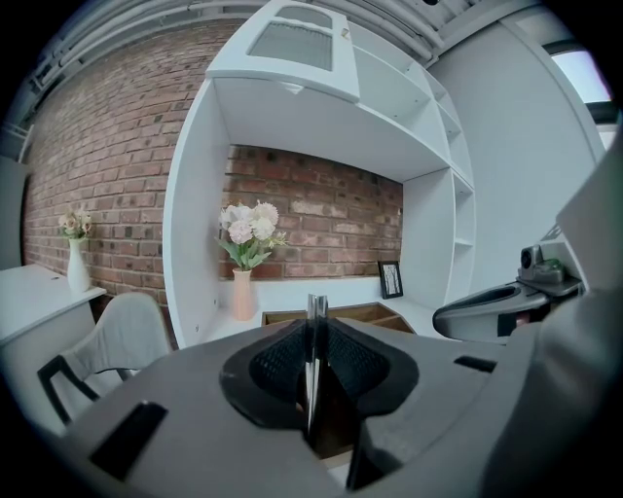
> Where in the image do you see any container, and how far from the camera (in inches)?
(356,313), 8.9 inches
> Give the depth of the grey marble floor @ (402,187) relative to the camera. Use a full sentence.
No grey marble floor in view, so I can't say.
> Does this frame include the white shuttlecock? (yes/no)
no
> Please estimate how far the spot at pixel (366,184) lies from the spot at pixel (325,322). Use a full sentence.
The actual distance between the spot at pixel (366,184) and the spot at pixel (325,322) is close to 25.7 inches.
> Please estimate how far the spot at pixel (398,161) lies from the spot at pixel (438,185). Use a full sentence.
The vector from the spot at pixel (398,161) to the spot at pixel (438,185) has a length of 6.9 inches.
